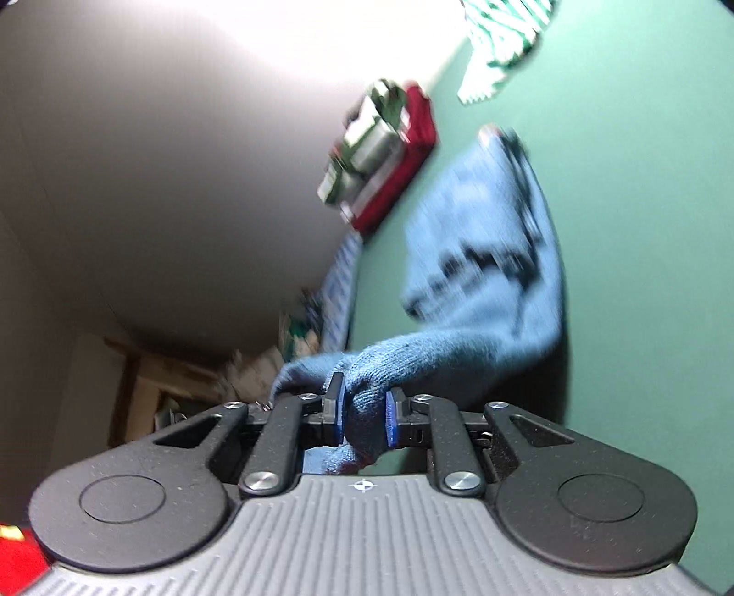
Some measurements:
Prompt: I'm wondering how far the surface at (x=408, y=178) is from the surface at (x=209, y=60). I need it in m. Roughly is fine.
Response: About 0.52 m apart.

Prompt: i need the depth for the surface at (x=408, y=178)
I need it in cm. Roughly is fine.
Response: Somewhere near 56 cm.

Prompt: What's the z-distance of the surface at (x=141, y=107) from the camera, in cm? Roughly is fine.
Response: Depth: 64 cm.

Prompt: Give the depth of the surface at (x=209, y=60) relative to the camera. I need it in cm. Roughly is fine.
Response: It's about 56 cm away.

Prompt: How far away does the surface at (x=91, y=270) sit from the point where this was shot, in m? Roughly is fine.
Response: About 1.31 m.

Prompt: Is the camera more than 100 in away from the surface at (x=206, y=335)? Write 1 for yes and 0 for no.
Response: 0

